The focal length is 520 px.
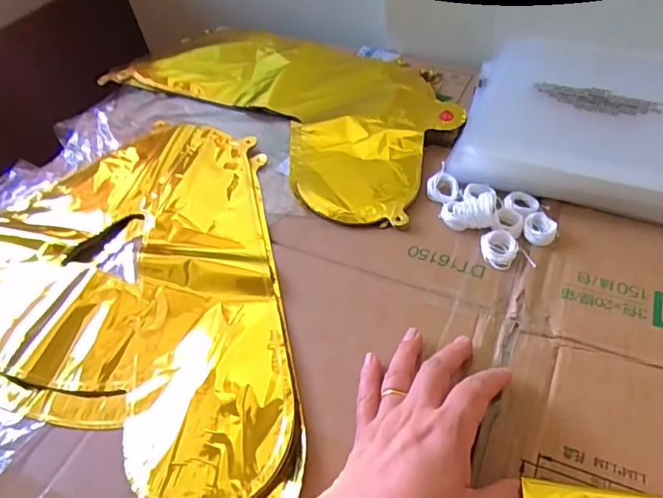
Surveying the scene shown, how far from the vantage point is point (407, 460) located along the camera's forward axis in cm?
26.3

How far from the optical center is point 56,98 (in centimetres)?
118.7

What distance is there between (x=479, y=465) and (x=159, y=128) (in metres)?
0.460

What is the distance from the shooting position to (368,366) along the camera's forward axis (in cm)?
35.3

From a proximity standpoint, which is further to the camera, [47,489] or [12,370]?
[12,370]

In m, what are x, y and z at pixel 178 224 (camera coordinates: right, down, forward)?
(-0.134, -0.021, 0.470)

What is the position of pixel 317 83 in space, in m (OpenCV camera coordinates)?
(-0.015, -0.192, 0.603)

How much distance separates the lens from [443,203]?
0.452 metres

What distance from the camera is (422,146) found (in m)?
0.497

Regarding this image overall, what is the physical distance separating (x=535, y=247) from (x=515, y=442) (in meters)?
0.164

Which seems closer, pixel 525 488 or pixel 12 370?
pixel 525 488

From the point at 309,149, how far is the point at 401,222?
0.135m

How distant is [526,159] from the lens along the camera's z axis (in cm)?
44.8

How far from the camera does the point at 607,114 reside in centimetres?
48.3

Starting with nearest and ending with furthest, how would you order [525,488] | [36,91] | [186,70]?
[525,488] → [186,70] → [36,91]

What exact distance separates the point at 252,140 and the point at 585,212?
1.080 ft

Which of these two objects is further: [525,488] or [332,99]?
[332,99]

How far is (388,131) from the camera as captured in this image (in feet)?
1.696

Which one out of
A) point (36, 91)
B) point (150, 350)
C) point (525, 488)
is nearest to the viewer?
point (525, 488)

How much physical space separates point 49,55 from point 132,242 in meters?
0.892

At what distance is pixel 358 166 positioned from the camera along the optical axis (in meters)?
0.494

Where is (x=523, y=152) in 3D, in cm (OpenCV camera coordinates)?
(17.3, -8.7, 45.3)

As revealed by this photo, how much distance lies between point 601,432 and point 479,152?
252 mm
